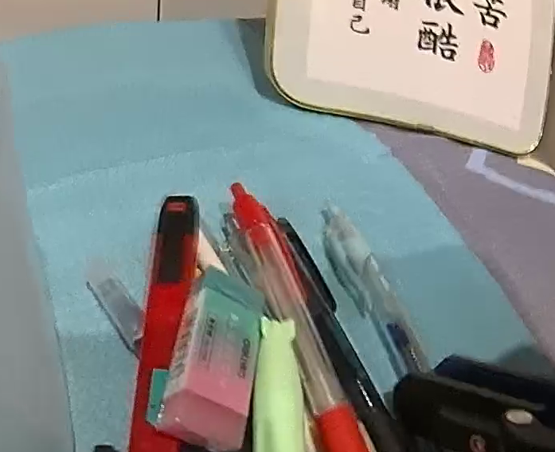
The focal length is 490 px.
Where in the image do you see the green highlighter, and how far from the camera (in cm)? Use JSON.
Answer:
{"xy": [279, 426], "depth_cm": 11.3}

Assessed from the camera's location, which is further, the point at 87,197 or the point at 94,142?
the point at 94,142

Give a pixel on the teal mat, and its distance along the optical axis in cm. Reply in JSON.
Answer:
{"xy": [123, 99], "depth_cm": 24.6}

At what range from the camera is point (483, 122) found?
0.29 metres

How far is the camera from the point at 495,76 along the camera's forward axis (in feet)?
0.94

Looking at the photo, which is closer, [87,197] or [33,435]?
[33,435]

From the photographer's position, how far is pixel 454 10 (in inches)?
10.52

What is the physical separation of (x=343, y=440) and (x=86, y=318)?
0.287ft

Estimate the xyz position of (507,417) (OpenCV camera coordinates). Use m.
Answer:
(0.057, 0.040, 0.101)

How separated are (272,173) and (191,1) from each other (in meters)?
0.42

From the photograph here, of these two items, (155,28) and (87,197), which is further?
(155,28)

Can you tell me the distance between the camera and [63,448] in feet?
0.33

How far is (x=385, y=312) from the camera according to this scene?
0.17 metres

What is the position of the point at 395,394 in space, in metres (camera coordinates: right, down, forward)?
(0.037, 0.048, 0.140)

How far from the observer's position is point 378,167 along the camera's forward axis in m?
0.25

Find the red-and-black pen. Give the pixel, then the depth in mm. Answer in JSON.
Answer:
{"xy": [165, 330], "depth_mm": 131}

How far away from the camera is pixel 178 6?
0.54m

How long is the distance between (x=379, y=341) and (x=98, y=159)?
13.9 cm

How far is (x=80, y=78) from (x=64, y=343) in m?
0.18

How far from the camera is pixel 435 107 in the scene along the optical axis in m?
0.28
